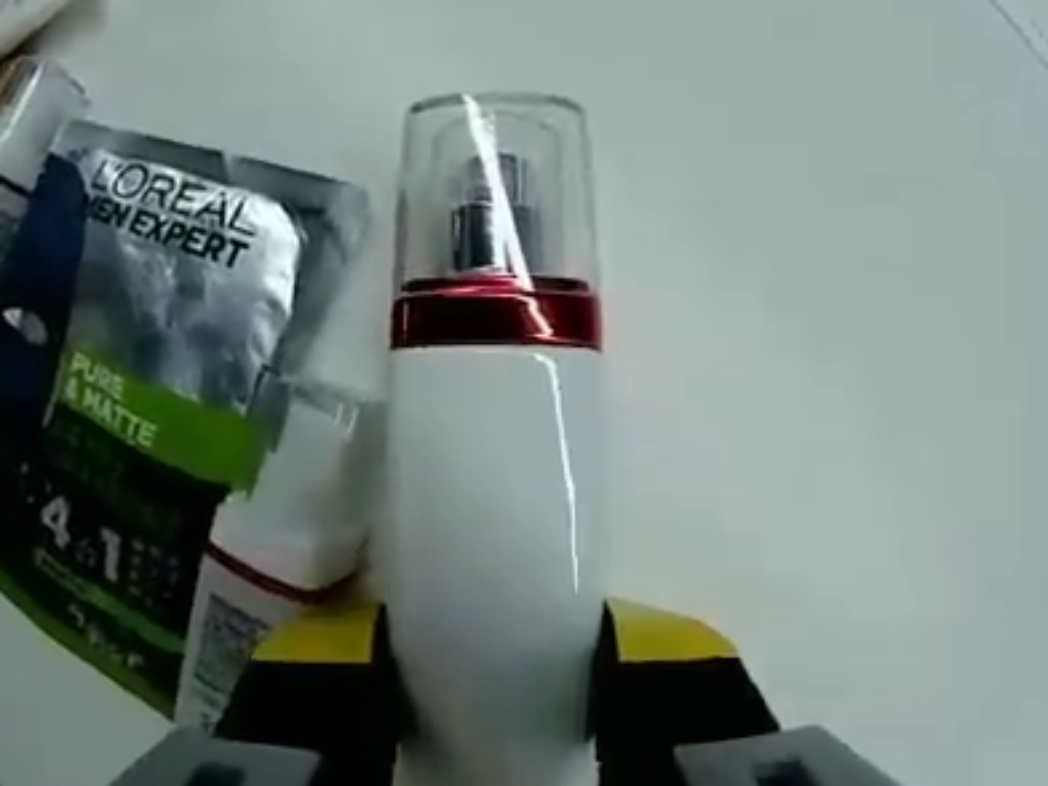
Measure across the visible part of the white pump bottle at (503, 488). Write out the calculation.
Physical span ≈ 3.7 cm
Endpoints: (388, 490), (596, 488)
Span in the image = sqrt((596 - 388)^2 + (490 - 488)^2) = 208 px
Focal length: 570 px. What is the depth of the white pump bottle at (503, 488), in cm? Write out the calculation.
Depth = focal length * physical span / span in the image = 570 * 3.7 / 208 = 10.1 cm
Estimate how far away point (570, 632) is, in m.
0.091
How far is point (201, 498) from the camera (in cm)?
12.1
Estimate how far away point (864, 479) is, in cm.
12.5
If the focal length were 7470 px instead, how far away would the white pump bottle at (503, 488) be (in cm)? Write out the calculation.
Depth = focal length * physical span / span in the image = 7470 * 3.7 / 208 = 132.9 cm
